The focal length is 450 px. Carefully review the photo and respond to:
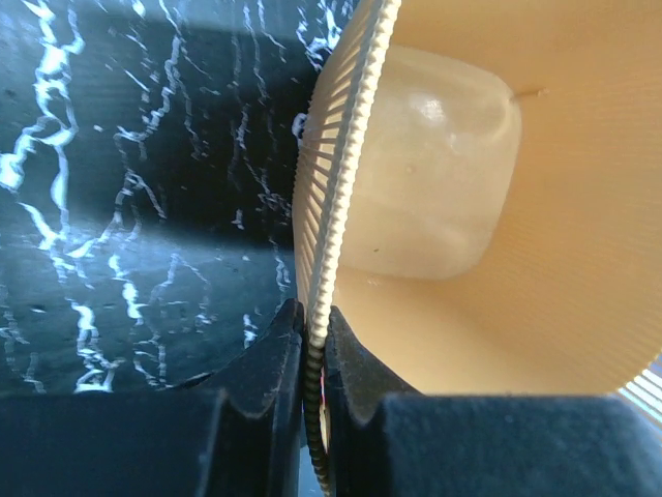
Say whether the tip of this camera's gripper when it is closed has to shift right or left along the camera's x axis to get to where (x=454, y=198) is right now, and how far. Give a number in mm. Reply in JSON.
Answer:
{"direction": "right", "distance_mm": 92}

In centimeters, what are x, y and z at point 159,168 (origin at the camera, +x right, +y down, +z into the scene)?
(-12.3, -5.8, 31.8)

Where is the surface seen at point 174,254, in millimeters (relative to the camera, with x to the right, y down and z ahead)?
(-120, 4, 341)

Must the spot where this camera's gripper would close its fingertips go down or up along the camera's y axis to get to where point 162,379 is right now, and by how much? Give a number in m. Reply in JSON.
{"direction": "down", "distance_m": 0.088}

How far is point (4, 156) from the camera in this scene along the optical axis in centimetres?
25.9

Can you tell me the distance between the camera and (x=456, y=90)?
296mm

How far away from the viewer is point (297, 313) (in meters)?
0.125

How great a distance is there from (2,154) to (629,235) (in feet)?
1.212

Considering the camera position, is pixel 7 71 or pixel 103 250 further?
pixel 103 250

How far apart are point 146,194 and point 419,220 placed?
0.195 m

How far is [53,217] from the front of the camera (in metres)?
0.283

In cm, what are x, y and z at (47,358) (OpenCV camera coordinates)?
(-19.6, 7.6, 30.0)

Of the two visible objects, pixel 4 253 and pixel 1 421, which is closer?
pixel 1 421

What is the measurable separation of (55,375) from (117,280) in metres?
0.078

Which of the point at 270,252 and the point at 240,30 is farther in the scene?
the point at 270,252

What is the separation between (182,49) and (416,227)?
205mm

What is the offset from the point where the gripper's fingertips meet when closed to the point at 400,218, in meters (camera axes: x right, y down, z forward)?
(0.054, -0.040, 0.163)

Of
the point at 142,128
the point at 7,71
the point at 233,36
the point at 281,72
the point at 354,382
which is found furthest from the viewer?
the point at 281,72

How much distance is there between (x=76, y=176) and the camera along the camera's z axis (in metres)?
0.285

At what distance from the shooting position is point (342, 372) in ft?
0.280

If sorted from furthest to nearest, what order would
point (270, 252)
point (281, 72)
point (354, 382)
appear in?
point (270, 252) > point (281, 72) > point (354, 382)

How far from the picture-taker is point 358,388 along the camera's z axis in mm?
76

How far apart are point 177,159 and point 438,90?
19.0cm

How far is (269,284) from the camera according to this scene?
0.405m

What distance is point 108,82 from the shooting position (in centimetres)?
28.4

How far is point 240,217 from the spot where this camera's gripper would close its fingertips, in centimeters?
23.5
